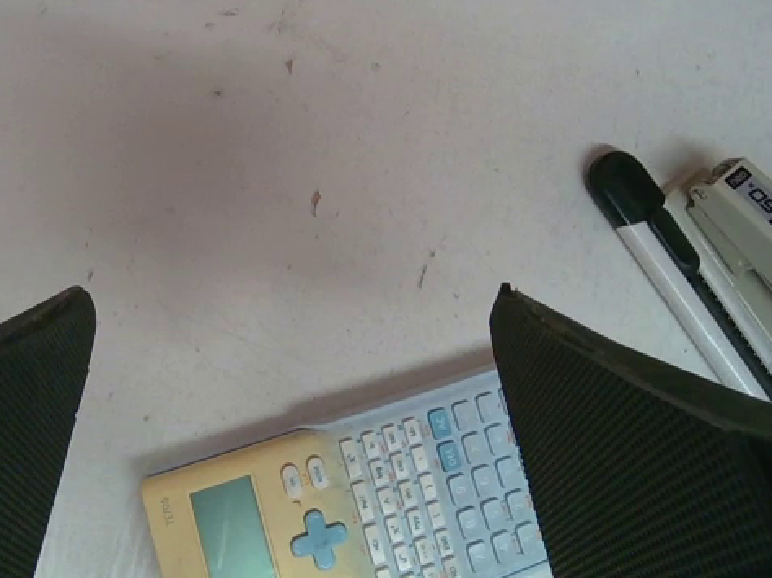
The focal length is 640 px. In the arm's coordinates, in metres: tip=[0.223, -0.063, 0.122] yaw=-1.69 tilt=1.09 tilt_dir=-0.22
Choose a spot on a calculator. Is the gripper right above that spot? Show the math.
Calculator: pixel (390, 510)
Where the gripper would land: (242, 327)
Error right in the picture: about 0.056 m
Error up in the picture: about -0.069 m
Picture right, in the arm's axes = (cos(yaw), sin(yaw)) = (cos(-1.69), sin(-1.69)) = (-0.119, -0.993)
Picture up, in the arm's axes = (-sin(yaw), cos(yaw)) = (0.993, -0.119)
Move = error right * picture right + error up * picture up = 0.056 * (-0.119, -0.993) + (-0.069) * (0.993, -0.119) = (-0.075, -0.047) m
Goal = tip + move = (0.223, -0.063) + (-0.075, -0.047) = (0.148, -0.110) m
Distance to move = sqrt((-0.075)^2 + (-0.047)^2) = 0.089 m
Lined up (within 0.02 m)? 0.089 >= 0.02, so no
